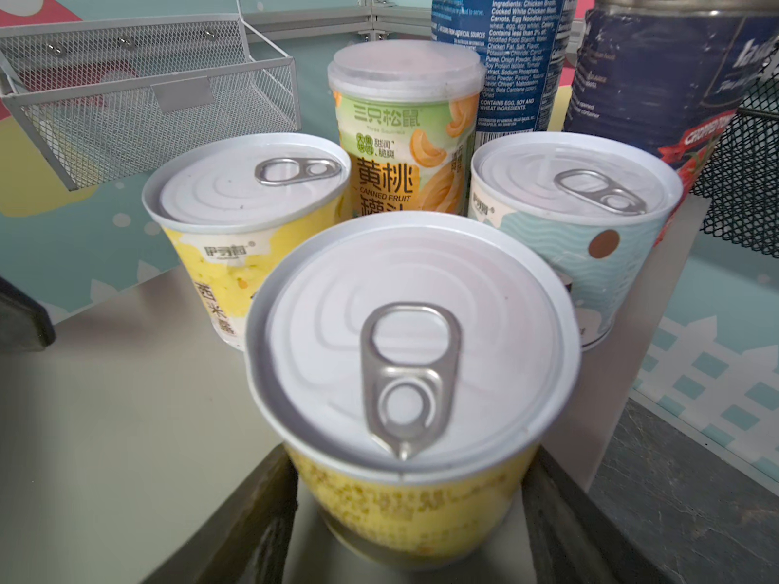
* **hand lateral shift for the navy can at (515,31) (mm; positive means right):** 59
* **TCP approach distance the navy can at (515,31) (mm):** 146
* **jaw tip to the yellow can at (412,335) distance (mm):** 45
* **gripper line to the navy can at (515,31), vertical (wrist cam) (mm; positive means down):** -119
